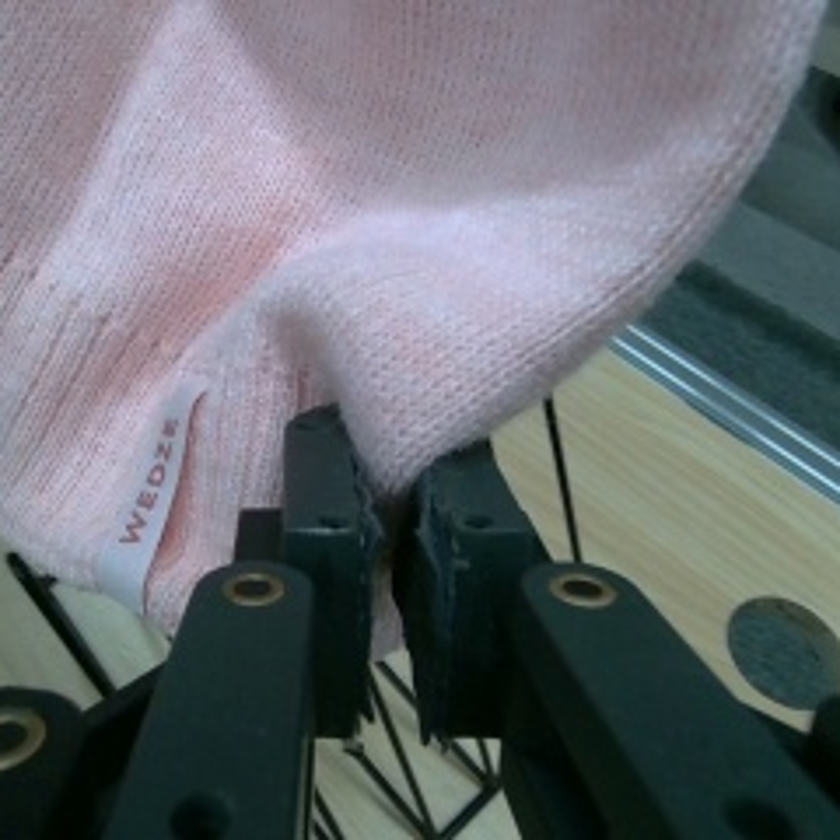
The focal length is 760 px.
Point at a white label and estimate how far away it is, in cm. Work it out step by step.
Location: (127, 554)
Edge pixels: (116, 601), (175, 392)
Size in the image = sqrt((175 - 116)**2 + (601 - 392)**2) = 217 px
Physical size ~ 4.1 cm
Distance = focal length * physical size / size in the image = 760 * 4.1 / 217 = 14.4 cm
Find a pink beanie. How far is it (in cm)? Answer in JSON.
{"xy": [148, 222], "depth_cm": 14.2}
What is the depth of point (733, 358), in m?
1.171
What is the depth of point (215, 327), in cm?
13.8
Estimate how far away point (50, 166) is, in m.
0.141
